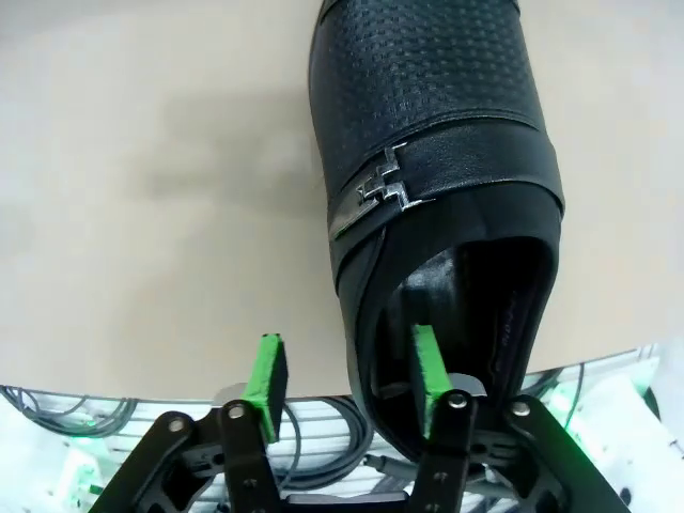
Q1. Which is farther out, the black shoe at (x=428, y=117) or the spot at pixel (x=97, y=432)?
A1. The spot at pixel (x=97, y=432).

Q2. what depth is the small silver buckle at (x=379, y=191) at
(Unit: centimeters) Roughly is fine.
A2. About 12 centimeters.

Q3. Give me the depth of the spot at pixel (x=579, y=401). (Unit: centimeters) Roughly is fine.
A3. About 46 centimeters.

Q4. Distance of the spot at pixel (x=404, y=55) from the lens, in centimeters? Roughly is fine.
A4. About 12 centimeters.

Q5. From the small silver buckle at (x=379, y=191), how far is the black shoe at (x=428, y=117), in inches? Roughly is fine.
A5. About 1 inch.

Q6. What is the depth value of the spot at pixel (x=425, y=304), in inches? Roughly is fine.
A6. About 6 inches.

